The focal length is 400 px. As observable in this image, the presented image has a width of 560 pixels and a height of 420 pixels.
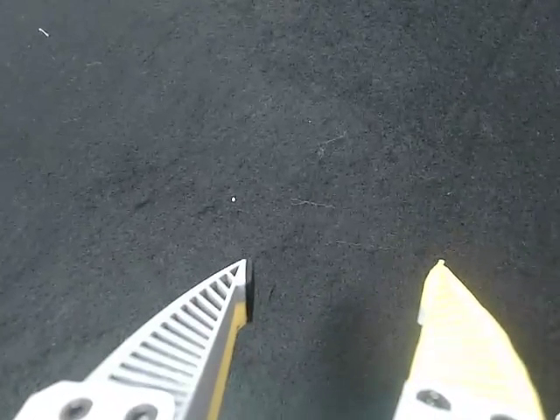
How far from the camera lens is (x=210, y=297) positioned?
0.108m

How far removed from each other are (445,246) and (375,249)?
0.101ft

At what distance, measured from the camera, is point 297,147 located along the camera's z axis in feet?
0.670

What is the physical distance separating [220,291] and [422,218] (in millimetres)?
113

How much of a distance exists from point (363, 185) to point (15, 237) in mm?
174

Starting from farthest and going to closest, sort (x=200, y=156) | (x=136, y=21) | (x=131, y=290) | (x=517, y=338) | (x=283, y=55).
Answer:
(x=136, y=21) → (x=283, y=55) → (x=200, y=156) → (x=131, y=290) → (x=517, y=338)

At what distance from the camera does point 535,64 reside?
0.212m

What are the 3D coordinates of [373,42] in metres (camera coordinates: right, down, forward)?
(0.058, -0.092, 0.226)

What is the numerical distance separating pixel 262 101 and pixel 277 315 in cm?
11.3

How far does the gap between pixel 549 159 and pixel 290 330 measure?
14.7cm

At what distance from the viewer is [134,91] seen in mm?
227

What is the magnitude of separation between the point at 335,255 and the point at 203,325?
9.7 centimetres

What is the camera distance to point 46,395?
0.072m

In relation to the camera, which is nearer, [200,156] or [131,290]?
[131,290]

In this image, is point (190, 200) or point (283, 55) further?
point (283, 55)

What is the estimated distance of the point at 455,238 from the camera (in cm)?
17.9

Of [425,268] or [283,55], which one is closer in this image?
[425,268]

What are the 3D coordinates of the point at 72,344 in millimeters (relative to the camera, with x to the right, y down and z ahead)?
(-87, 61, 176)

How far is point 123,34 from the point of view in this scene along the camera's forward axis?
0.245 metres

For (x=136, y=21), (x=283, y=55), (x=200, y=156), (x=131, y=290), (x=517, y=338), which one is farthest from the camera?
(x=136, y=21)

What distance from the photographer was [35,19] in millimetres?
257

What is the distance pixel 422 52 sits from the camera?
221mm

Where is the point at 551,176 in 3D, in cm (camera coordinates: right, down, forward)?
(13.1, -1.3, 18.7)
